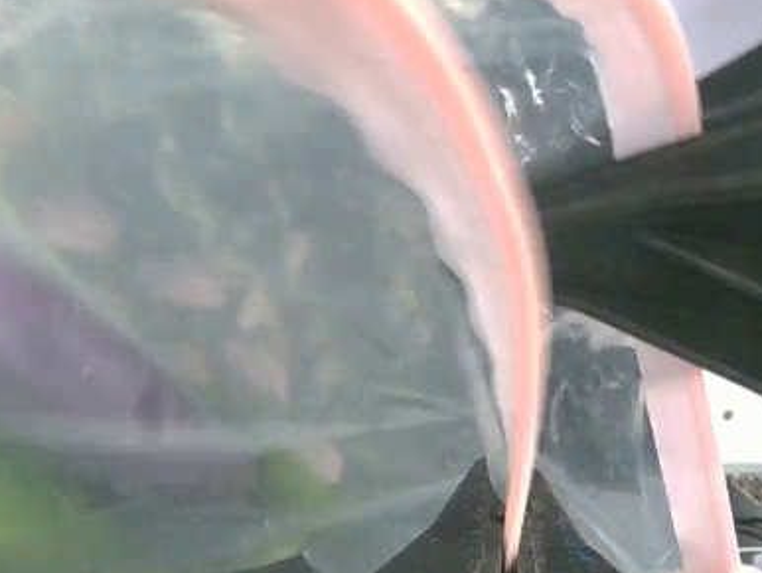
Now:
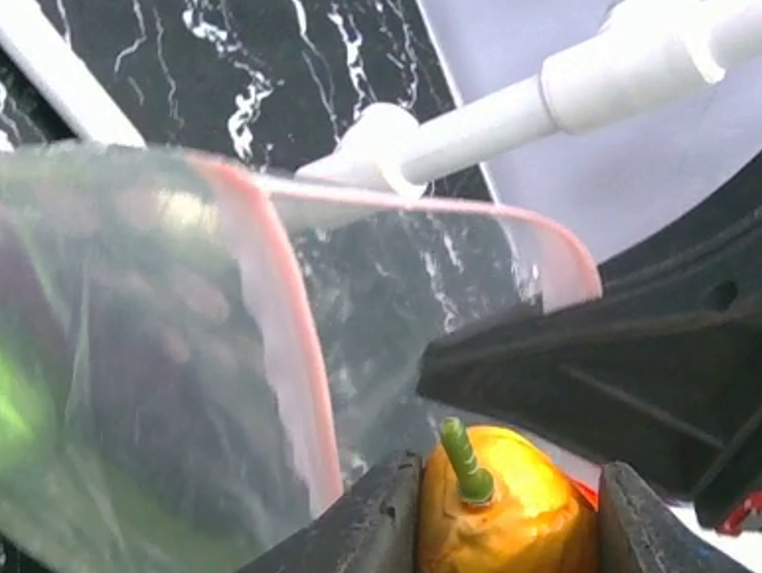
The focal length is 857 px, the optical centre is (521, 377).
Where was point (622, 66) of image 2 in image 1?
out of view
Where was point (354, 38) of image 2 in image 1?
out of view
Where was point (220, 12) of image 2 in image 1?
out of view
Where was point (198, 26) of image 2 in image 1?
out of view
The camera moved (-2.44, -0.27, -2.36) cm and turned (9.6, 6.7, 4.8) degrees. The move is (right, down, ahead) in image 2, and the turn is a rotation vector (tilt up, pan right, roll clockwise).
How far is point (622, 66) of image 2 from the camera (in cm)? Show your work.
In image 1: out of view, so can't triangulate
Depth ~ 32.1 cm
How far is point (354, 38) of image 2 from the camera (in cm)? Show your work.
In image 1: out of view, so can't triangulate
Depth ~ 65.4 cm
